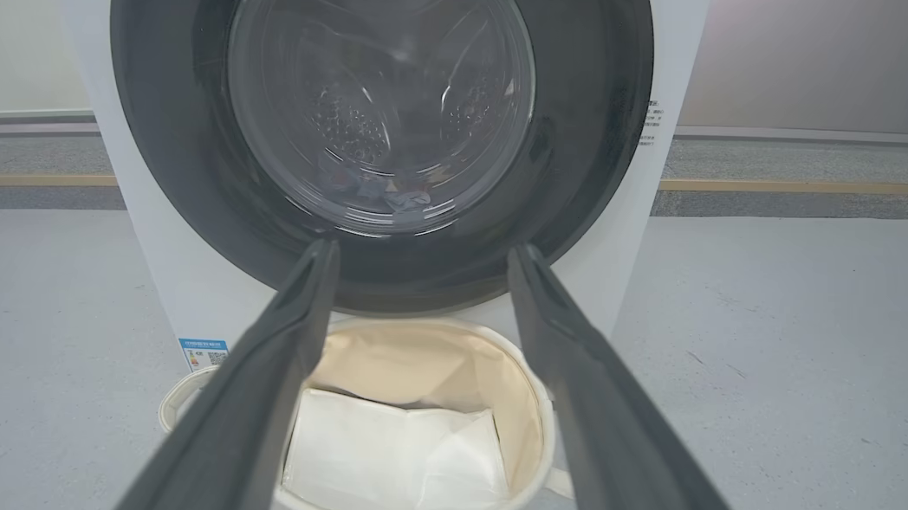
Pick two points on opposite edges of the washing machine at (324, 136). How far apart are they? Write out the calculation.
Physical span: about 59.2 cm
Endpoints: (103, 136), (671, 136)
Span in the image = 671 - 103 = 568 px
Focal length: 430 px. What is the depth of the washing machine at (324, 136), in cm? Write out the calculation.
Depth = focal length * physical span / span in the image = 430 * 59.2 / 568 = 44.8 cm
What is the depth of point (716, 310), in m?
0.857
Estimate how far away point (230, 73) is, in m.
0.428
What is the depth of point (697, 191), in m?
1.206
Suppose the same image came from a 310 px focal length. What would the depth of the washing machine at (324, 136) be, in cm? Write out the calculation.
Depth = focal length * physical span / span in the image = 310 * 59.2 / 568 = 32.3 cm
